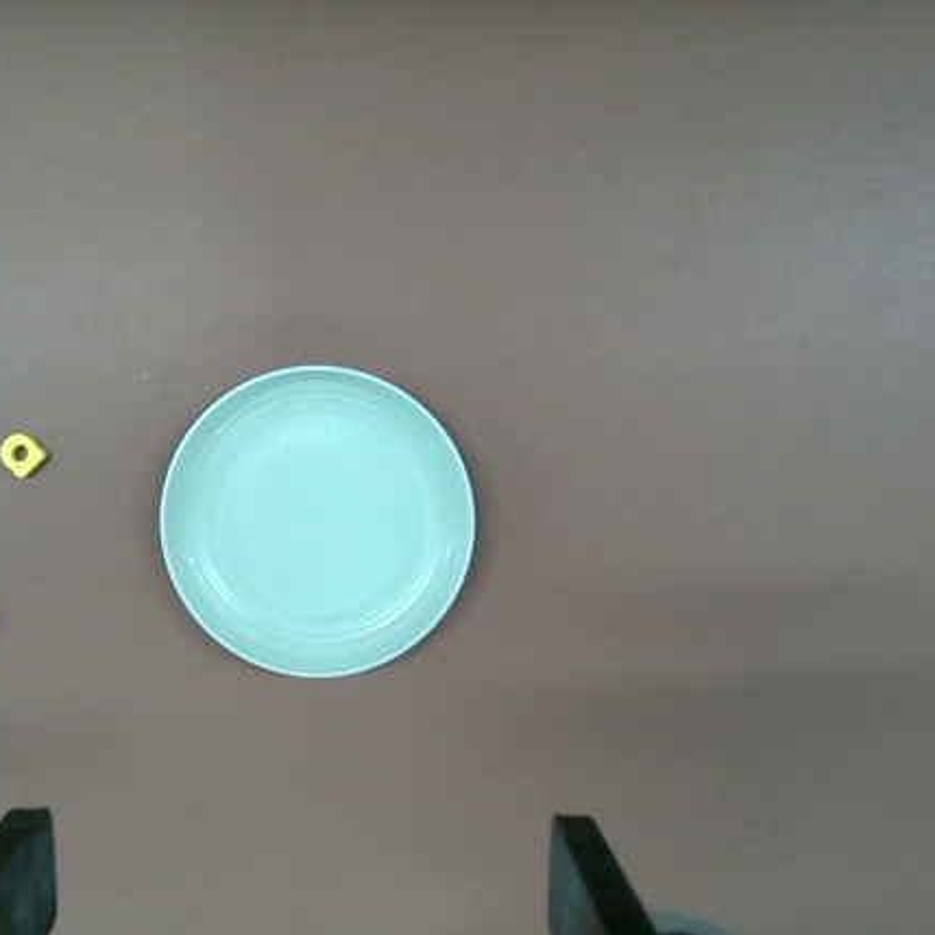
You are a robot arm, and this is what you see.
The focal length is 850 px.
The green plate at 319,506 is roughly 198 mm across.
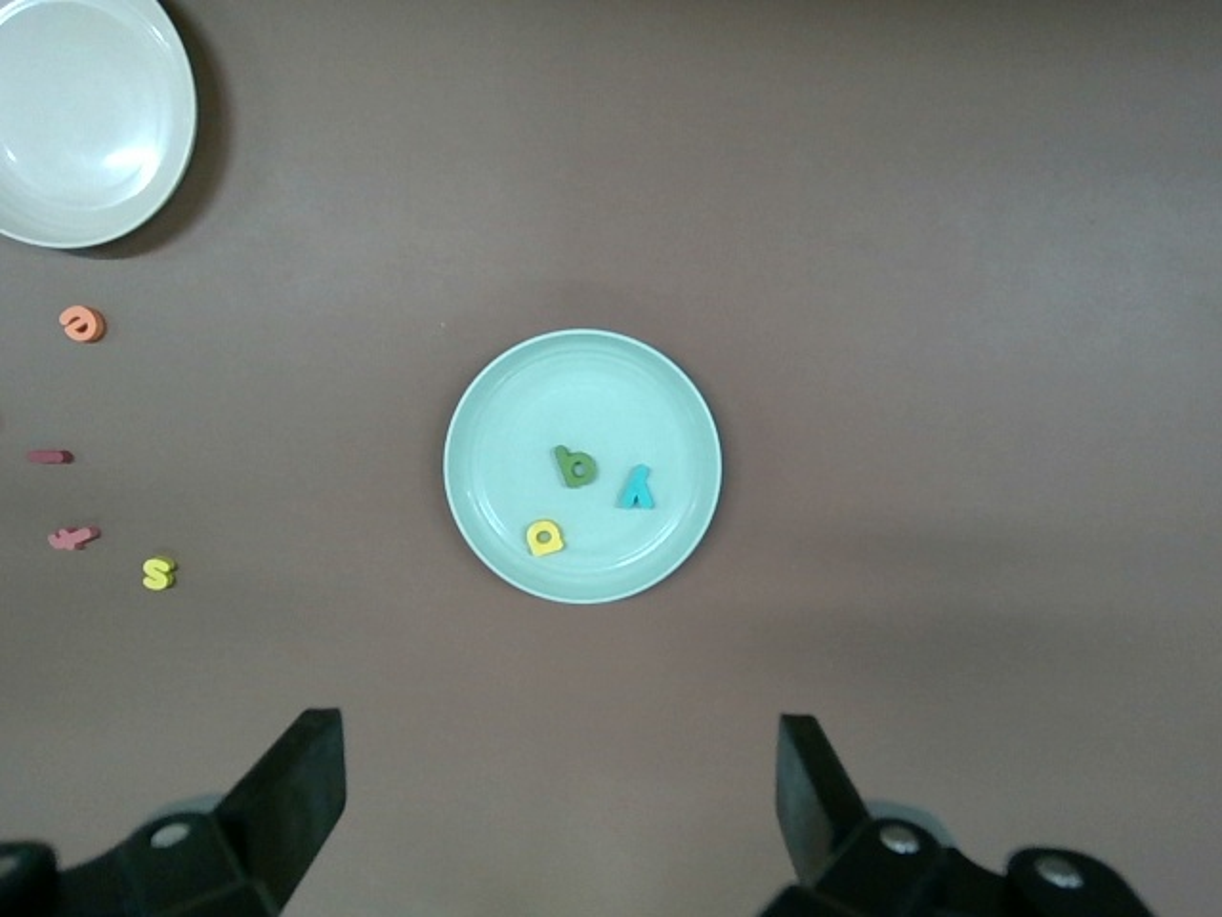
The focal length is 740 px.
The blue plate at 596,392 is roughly 198 mm across.
